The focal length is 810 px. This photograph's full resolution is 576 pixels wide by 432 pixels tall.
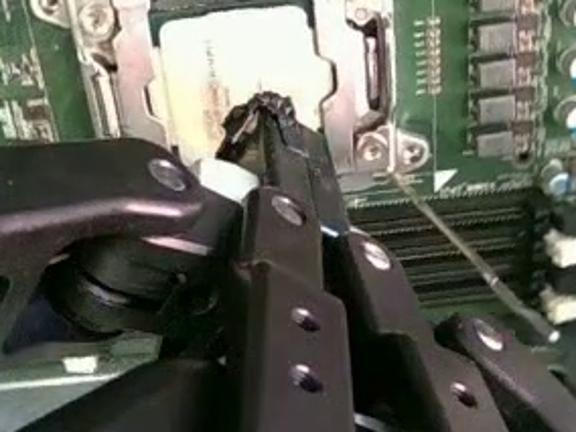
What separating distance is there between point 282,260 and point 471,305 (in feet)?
0.548

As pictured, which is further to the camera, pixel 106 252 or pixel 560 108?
pixel 560 108

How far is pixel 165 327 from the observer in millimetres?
116

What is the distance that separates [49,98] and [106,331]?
0.420ft

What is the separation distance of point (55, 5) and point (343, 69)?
7.9 centimetres

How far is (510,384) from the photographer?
0.115 m

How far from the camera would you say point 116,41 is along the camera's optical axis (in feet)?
0.682

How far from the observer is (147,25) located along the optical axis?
20.6 cm

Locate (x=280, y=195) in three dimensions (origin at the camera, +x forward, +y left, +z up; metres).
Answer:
(0.128, 0.001, 0.003)

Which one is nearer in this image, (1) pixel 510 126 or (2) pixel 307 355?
(2) pixel 307 355

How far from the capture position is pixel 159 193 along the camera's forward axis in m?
0.111

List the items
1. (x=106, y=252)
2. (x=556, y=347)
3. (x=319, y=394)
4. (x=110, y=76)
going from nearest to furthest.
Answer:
(x=319, y=394) < (x=106, y=252) < (x=110, y=76) < (x=556, y=347)

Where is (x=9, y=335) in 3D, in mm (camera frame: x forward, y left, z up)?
(101, 36, -15)

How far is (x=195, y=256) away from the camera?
4.48 inches

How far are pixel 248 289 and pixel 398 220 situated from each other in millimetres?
152

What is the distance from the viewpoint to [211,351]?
4.13 inches

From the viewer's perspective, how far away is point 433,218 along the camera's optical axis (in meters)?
0.246

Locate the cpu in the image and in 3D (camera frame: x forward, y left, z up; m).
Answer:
[234, 69], at (0.212, 0.014, 0.039)
